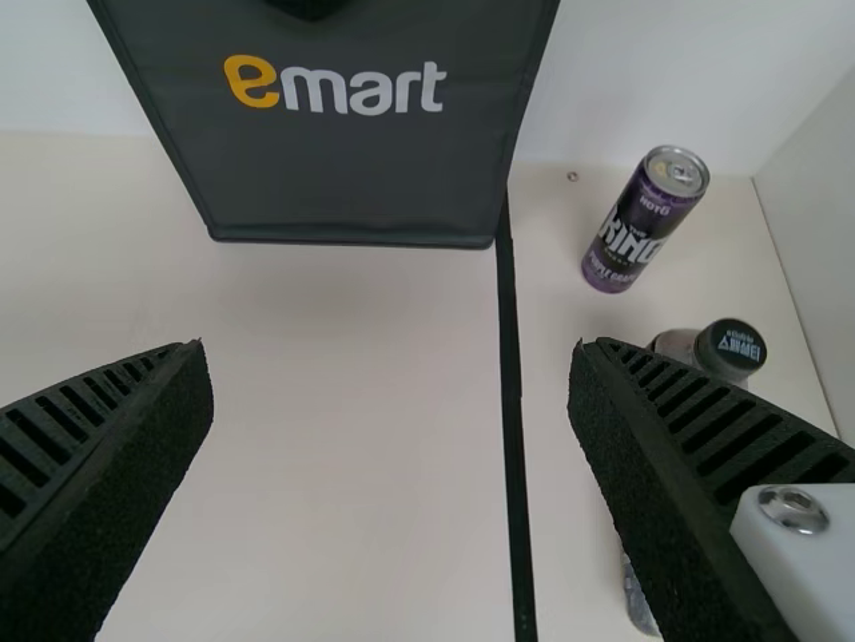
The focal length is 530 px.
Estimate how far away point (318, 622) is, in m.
0.39
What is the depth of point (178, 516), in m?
0.41
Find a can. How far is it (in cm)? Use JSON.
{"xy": [669, 181], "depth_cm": 41.8}
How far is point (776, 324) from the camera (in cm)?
54.2
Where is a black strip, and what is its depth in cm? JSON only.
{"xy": [509, 331], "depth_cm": 51.4}
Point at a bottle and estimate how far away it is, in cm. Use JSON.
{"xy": [728, 348], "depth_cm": 33.5}
